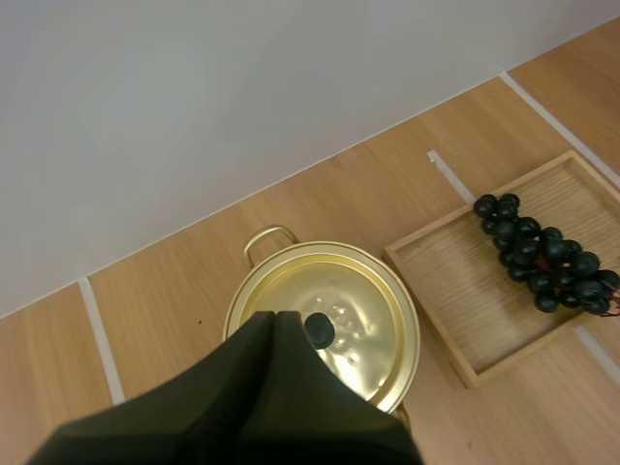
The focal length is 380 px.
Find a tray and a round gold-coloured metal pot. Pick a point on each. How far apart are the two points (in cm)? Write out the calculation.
Tray: at (482, 315), depth ~ 38.8 cm
Round gold-coloured metal pot: at (334, 280), depth ~ 35.0 cm
Difference across the image ~ 16.1 cm
Depth difference = 38.8 - 35.0 = 3.8 cm
Distance = sqrt(difference across the image**2 + depth difference**2) = sqrt(16.1**2 + 3.8**2) = 16.5 cm
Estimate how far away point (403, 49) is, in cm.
39.3
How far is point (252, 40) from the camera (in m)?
0.297
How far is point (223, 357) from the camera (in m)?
0.084
